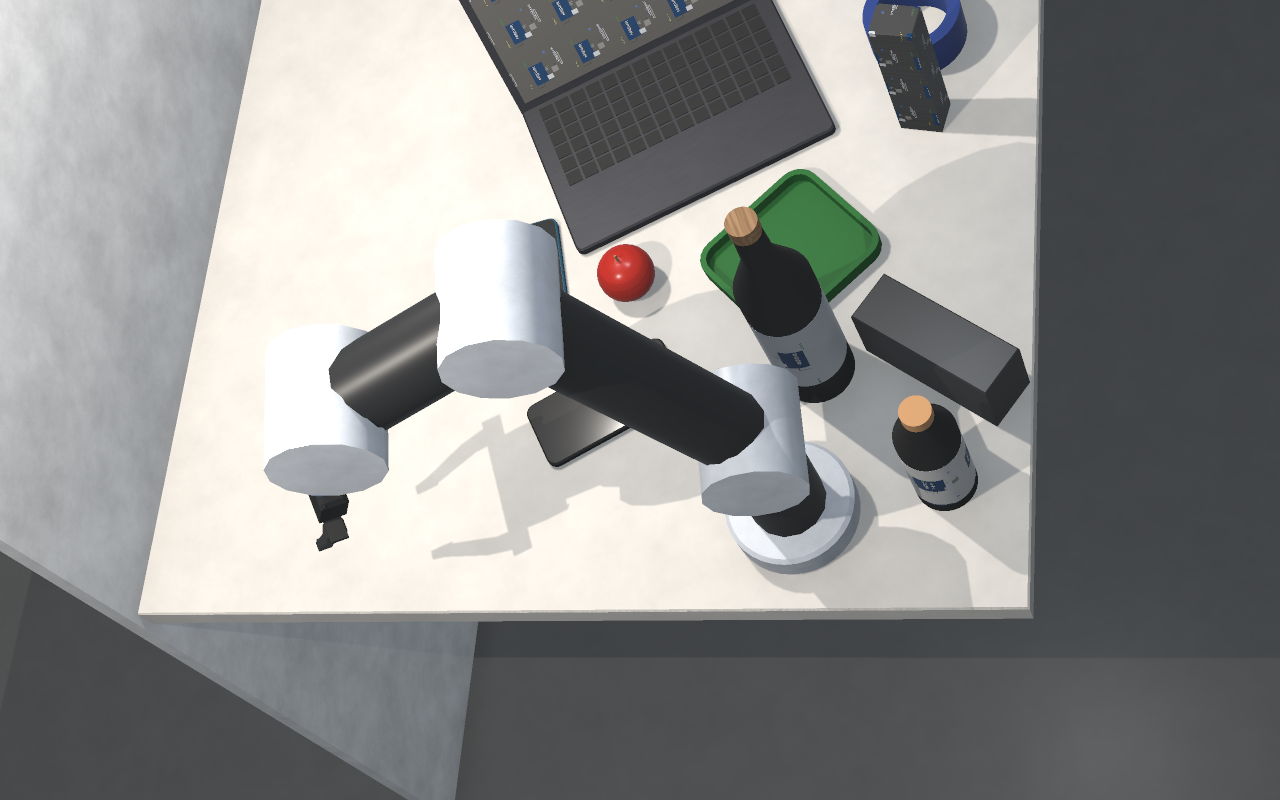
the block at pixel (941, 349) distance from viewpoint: 1.92 m
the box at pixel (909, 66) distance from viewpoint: 2.00 m
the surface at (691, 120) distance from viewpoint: 2.19 m
